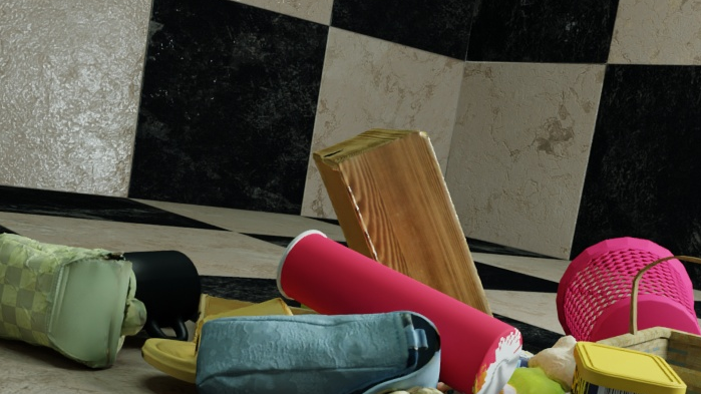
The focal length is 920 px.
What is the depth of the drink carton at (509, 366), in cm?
106.8
